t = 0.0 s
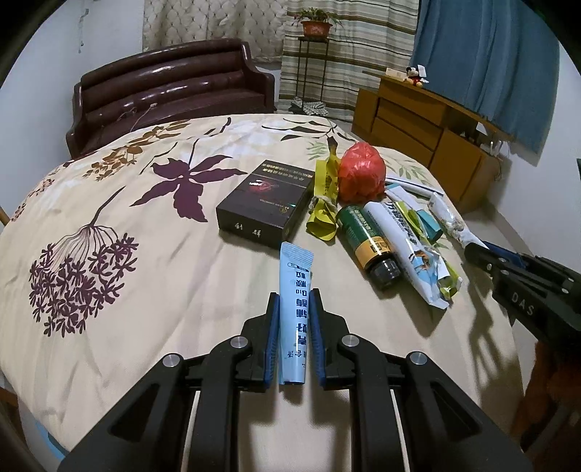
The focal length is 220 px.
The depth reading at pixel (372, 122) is 166 centimeters.
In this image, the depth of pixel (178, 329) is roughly 12 centimeters.
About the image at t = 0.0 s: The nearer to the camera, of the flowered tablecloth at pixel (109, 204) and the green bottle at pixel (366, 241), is the green bottle.
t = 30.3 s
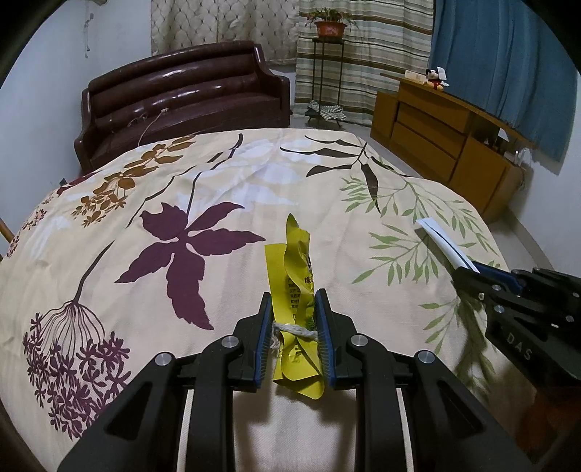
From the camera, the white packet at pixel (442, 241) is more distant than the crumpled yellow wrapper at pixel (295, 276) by 6 centimeters.
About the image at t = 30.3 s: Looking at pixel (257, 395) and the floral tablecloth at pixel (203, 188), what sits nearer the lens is pixel (257, 395).
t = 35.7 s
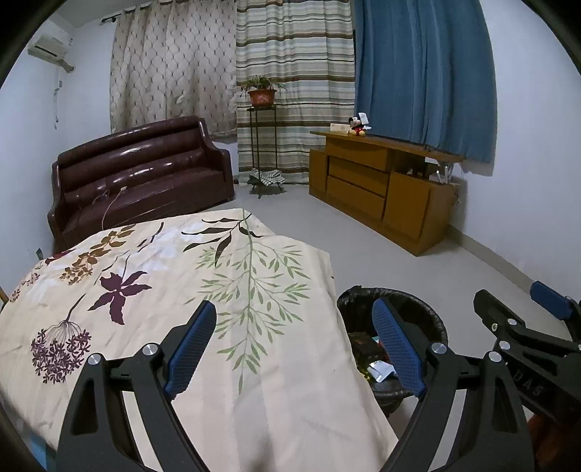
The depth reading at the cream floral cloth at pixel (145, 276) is 31 centimeters.
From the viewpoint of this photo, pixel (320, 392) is 18 centimeters away.
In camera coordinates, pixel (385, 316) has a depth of 10 centimeters.
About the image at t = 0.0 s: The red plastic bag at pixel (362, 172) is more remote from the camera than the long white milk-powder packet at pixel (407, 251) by 5 centimeters.
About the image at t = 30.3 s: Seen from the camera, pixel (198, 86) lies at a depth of 158 centimeters.
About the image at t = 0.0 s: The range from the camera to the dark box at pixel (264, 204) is 17 centimeters.
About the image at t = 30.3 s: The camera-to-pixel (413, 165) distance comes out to 150 centimeters.
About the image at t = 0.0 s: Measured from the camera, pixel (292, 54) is 176 centimeters away.
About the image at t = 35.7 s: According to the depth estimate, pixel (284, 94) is 209 centimeters from the camera.
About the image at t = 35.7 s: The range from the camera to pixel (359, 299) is 44 centimeters.
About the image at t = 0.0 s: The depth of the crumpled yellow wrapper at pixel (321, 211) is 18 centimeters.
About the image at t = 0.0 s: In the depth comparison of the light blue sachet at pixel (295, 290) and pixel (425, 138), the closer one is the light blue sachet at pixel (295, 290).
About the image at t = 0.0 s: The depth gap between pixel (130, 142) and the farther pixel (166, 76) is 110 centimeters.
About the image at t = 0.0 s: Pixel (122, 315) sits 11 centimeters from the camera.
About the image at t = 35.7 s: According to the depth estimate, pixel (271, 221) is 181 centimeters from the camera.
